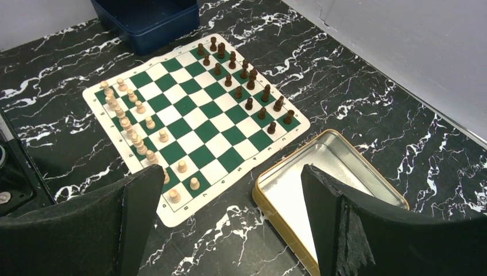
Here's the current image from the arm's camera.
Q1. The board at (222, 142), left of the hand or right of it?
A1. left

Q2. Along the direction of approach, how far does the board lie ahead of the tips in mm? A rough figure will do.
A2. around 216 mm

